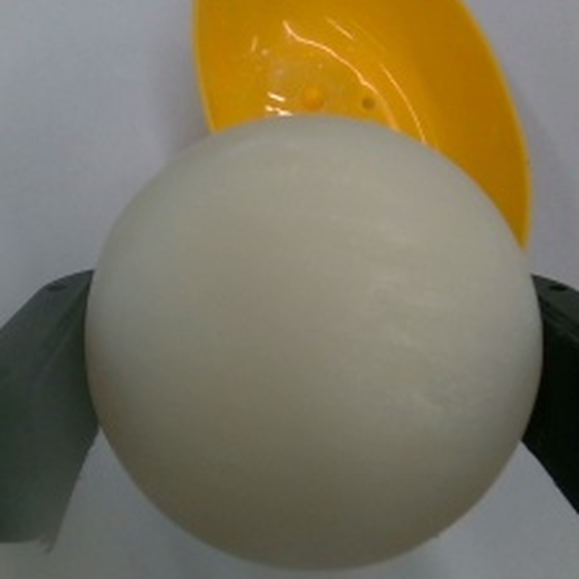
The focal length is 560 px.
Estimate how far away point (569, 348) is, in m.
0.077
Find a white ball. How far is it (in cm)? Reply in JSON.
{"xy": [315, 322], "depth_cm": 6.8}
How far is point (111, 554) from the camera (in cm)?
17.8
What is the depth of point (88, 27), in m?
0.207
